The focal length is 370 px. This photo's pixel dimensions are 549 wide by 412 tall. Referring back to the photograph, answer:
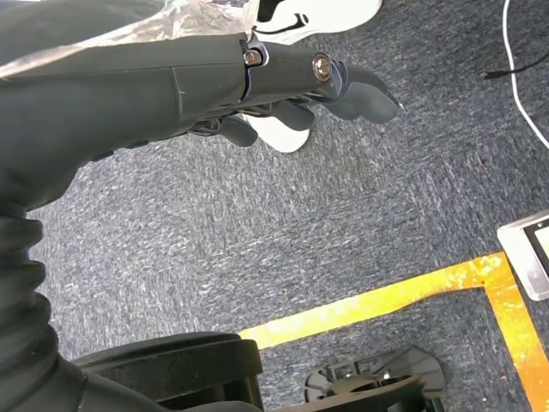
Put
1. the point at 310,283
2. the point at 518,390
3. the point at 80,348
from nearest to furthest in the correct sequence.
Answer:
the point at 518,390
the point at 310,283
the point at 80,348

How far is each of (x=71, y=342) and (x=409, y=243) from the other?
89.4cm

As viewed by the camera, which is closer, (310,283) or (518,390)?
(518,390)

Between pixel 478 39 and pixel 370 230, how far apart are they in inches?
16.19

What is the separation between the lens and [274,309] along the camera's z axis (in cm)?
71.9

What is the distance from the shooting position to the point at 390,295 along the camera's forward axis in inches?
24.44

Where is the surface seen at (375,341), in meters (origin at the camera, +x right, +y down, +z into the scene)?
(0.169, 0.226, 0.614)

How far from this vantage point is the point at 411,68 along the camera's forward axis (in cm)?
72.0

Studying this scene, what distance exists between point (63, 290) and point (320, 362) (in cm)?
78.4

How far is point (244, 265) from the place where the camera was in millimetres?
780

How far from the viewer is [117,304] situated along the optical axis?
0.936 metres

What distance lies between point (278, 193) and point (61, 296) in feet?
2.344

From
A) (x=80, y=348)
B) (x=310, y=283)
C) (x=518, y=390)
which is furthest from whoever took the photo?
(x=80, y=348)

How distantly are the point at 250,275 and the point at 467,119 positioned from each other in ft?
1.666

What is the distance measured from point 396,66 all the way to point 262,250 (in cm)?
46.3

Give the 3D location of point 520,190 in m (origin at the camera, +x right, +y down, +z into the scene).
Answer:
(0.390, -0.025, 0.569)

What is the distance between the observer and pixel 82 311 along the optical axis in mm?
992

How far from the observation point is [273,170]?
0.810 metres

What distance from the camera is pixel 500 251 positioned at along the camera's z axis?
56.0 cm

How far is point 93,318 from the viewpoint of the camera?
966 millimetres

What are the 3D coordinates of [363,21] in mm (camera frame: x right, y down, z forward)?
(195, -405, 797)

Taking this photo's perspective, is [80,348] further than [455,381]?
Yes
